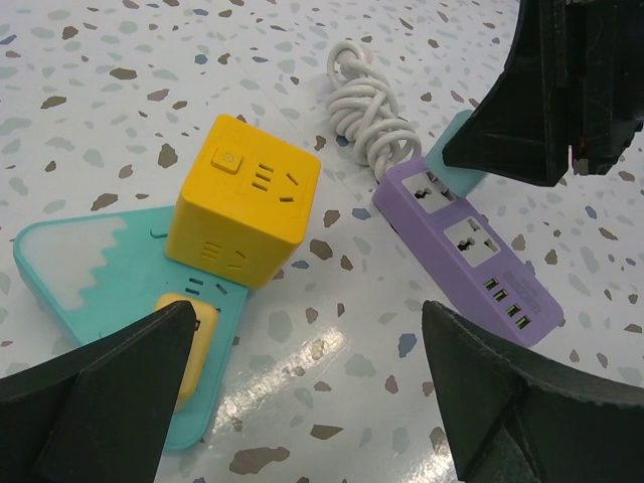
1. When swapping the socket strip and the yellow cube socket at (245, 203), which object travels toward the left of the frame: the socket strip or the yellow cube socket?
The socket strip.
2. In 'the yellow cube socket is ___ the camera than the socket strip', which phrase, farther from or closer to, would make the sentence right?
Closer to.
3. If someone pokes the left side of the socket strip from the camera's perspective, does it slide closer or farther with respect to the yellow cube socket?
Farther.
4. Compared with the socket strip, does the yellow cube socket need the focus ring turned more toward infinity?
No.
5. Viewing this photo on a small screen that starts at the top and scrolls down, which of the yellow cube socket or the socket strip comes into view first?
The yellow cube socket.
